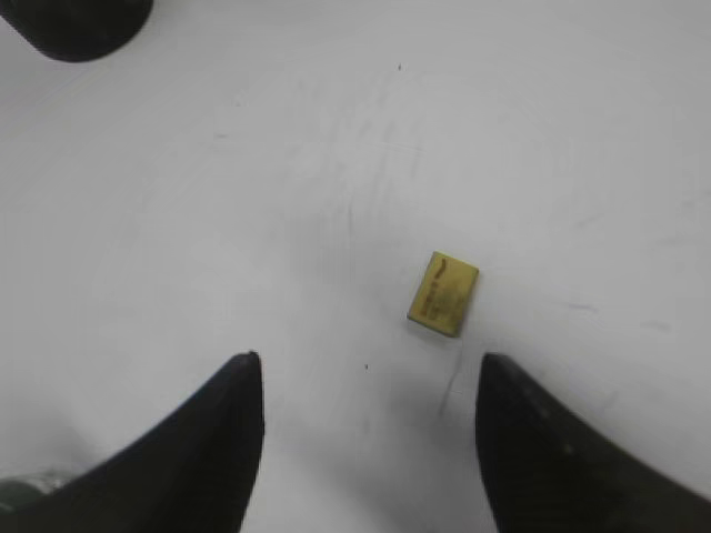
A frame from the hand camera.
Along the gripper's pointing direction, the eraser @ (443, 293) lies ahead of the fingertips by 11 cm.
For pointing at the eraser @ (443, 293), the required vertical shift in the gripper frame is down.
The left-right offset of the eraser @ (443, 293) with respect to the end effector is 3 cm to the right.
